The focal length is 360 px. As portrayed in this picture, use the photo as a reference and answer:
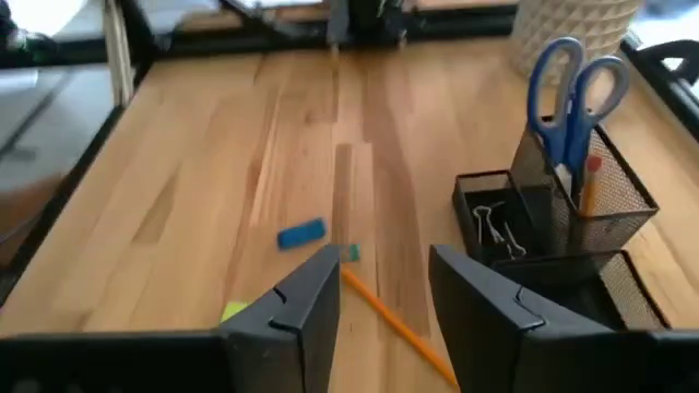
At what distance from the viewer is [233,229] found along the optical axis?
1.193 ft

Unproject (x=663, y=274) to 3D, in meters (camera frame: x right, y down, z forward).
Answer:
(0.262, 0.066, 0.301)

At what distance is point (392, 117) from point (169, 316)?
326 millimetres

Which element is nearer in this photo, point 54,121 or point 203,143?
point 203,143

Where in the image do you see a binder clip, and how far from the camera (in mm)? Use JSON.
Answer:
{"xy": [497, 223], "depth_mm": 331}

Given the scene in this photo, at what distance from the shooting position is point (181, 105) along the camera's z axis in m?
0.500

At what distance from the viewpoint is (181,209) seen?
1.263 ft

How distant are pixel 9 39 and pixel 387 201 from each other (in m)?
0.669

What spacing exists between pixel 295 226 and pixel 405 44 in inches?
14.09

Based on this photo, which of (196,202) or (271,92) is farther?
(271,92)

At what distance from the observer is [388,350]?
280mm

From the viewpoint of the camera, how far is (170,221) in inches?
14.78

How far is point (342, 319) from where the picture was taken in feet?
0.981

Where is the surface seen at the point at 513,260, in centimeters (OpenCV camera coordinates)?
(12.3, 4.9, 27.6)

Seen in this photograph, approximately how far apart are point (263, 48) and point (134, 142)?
24.0cm

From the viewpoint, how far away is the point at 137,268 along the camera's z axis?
0.344 m

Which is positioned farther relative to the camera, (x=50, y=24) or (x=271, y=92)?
(x=50, y=24)

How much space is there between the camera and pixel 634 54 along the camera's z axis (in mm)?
471
